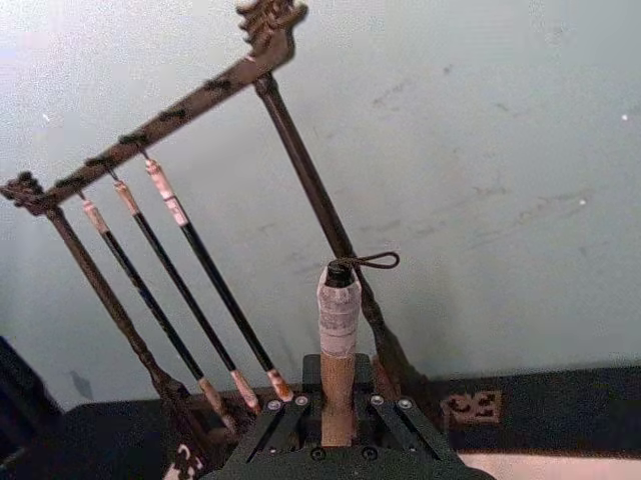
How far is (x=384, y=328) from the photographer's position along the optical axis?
277mm

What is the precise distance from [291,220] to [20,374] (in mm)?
809

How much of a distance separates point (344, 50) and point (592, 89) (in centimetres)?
17.7

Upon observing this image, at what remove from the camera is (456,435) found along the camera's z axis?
346mm

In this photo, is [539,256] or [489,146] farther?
[539,256]

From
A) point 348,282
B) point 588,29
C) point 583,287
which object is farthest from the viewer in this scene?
point 583,287

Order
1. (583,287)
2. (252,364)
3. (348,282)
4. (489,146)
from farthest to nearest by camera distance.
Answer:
(252,364)
(583,287)
(489,146)
(348,282)

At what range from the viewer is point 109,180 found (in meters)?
0.51

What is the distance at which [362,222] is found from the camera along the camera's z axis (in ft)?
1.23

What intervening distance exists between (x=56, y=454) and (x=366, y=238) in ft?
2.28

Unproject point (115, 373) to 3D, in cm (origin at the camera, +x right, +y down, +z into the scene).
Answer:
(-36.7, 24.2, 70.9)

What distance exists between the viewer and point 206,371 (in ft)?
1.93

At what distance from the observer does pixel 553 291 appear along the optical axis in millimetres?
335

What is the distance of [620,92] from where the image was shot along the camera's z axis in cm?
25.7

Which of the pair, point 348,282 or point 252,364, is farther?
point 252,364

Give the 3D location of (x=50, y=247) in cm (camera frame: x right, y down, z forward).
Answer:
(-41.7, 1.1, 60.9)

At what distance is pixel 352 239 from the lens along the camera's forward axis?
1.277ft

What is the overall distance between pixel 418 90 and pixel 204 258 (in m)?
0.21

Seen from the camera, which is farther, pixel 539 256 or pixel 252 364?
pixel 252 364

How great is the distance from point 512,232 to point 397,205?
0.10 meters

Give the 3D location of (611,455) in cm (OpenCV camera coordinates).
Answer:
(20.5, 15.1, 27.4)

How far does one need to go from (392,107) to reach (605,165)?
0.16 m

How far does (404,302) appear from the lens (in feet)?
1.31
